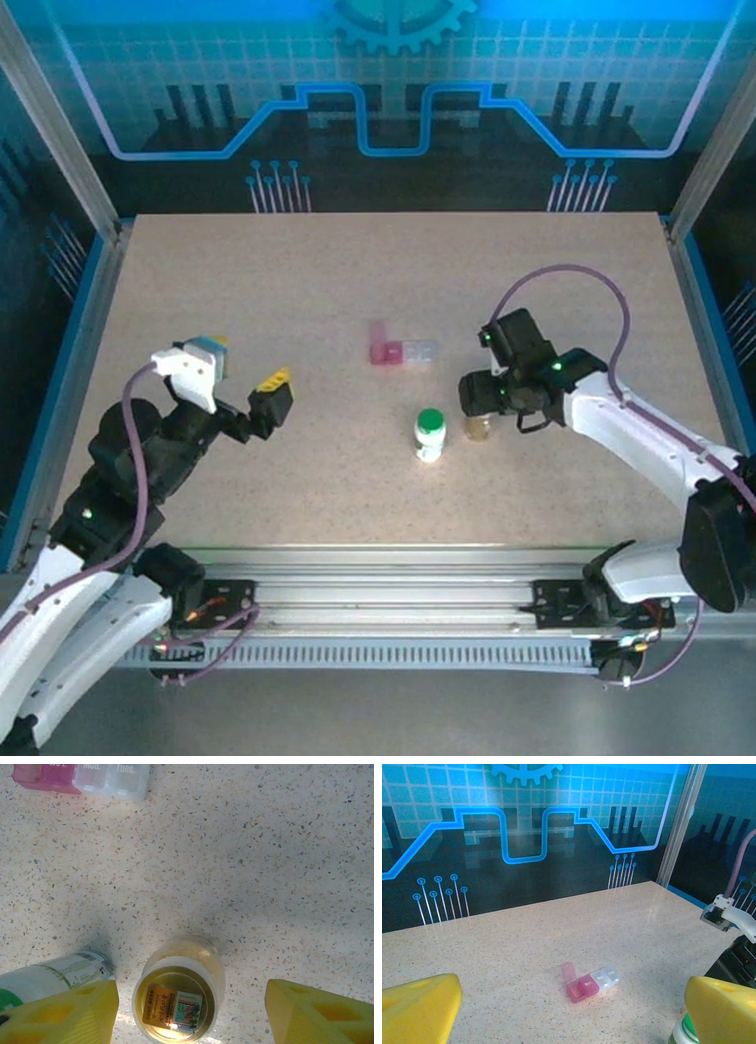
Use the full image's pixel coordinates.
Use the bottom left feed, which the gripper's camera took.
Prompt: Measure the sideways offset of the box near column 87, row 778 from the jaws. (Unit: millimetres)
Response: Left: 85 millimetres

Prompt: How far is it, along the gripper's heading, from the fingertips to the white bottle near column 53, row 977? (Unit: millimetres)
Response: 34 millimetres

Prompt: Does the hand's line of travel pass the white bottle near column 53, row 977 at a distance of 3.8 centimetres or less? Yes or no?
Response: No

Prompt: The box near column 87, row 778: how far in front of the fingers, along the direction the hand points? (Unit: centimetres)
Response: 14.8 centimetres

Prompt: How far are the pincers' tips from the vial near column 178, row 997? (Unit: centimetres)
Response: 1.2 centimetres

